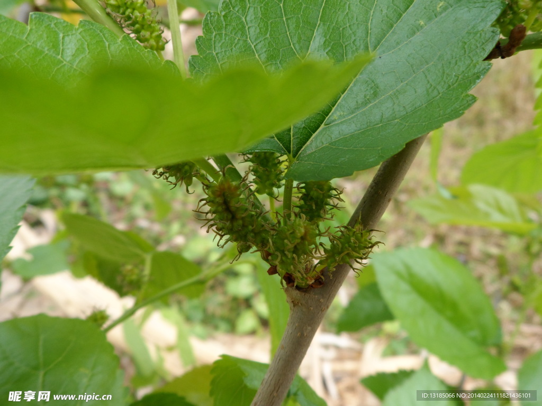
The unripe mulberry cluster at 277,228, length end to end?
4.5 cm
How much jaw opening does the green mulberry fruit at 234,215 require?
1.0 cm
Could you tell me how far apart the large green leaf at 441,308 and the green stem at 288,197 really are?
16.0 cm
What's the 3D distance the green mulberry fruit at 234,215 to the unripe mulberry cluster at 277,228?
1.1 cm
